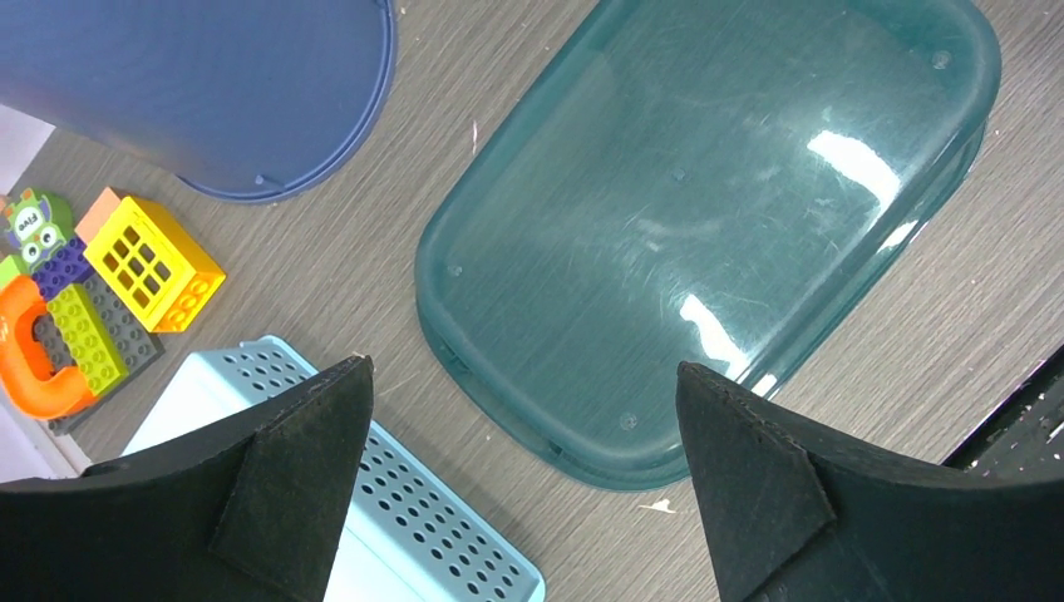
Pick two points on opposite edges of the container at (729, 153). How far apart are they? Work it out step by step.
Physical size ≈ 26.0 cm
Edge pixels: (554, 61), (849, 310)
Apparent size = √((849 - 554)² + (310 - 61)²) = 386 px
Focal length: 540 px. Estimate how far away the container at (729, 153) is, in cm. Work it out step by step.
Distance = focal length · physical size / apparent size = 540 · 26.0 / 386 = 36.4 cm
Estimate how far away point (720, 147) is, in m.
0.364
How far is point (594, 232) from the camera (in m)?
0.380
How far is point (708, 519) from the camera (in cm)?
12.3
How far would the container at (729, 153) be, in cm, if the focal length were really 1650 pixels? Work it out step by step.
Distance = focal length · physical size / apparent size = 1650 · 26.0 / 386 = 111.1 cm
